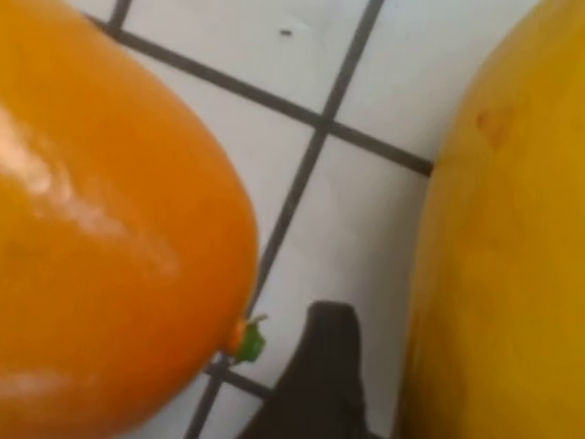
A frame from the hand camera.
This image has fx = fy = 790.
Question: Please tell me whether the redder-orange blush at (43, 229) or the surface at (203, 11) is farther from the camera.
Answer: The surface at (203, 11)

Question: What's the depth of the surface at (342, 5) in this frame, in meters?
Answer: 0.121m

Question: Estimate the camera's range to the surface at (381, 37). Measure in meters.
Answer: 0.122m

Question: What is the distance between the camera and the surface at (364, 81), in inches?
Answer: 4.8in

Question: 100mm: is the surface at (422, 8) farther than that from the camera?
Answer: Yes

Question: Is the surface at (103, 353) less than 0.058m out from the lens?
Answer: No

